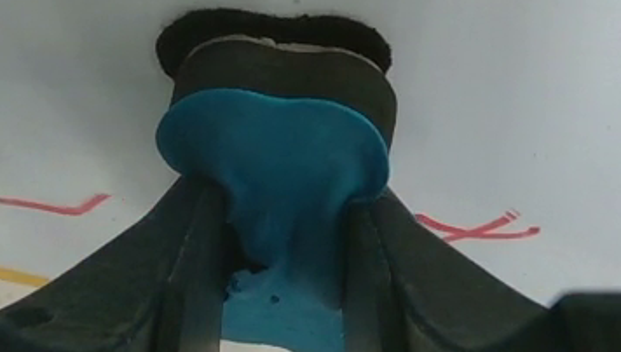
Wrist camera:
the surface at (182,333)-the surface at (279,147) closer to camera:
surface at (182,333)
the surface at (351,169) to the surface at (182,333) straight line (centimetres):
4.4
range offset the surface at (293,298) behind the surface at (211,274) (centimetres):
2.7
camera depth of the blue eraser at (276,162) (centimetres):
12.0
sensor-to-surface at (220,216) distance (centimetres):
12.2
